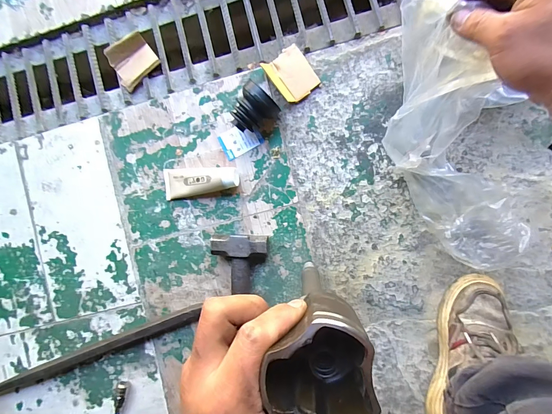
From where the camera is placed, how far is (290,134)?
2.025 feet

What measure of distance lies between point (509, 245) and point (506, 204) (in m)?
0.067

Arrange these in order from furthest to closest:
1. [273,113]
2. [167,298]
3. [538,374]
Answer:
[167,298]
[273,113]
[538,374]

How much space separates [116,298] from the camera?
64.8 centimetres

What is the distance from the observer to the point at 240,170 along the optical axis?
24.57 inches

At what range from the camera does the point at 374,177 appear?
1.989ft

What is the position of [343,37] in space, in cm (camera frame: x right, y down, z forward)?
(13.5, -33.6, 62.4)

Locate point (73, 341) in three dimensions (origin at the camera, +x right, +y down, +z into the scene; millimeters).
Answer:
(-423, 281, 658)

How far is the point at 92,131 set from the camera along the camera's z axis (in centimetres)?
64.9

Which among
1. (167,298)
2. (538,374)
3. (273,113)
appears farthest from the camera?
(167,298)

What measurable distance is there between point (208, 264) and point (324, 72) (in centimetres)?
44.4

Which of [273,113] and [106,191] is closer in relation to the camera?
[273,113]

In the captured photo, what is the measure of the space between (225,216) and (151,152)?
20.2cm

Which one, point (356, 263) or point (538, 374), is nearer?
point (538, 374)

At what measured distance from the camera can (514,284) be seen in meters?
0.582

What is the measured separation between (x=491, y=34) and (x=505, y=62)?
27 mm

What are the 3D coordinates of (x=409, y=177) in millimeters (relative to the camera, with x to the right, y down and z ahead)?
(251, -56, 594)

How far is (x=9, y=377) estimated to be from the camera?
679 mm

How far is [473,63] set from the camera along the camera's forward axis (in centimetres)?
35.3

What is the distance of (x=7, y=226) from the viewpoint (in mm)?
666

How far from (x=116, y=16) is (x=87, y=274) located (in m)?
0.545

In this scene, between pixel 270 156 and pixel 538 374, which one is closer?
pixel 538 374

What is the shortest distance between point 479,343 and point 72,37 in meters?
0.982
